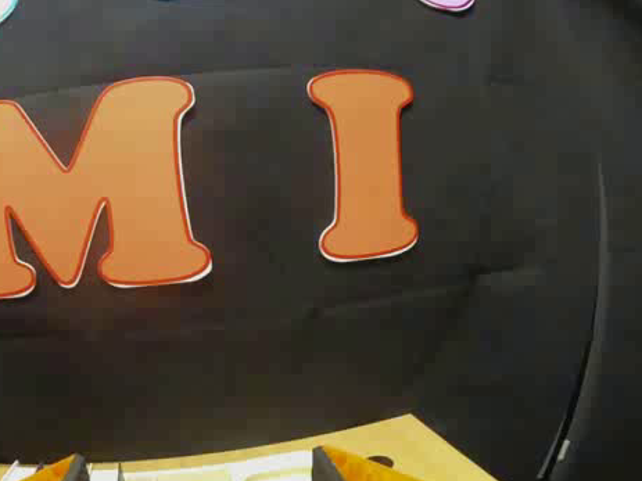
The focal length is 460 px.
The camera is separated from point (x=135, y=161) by 516 mm.
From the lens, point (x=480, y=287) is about 738 mm away.
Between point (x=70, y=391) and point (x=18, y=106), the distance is 488 mm.
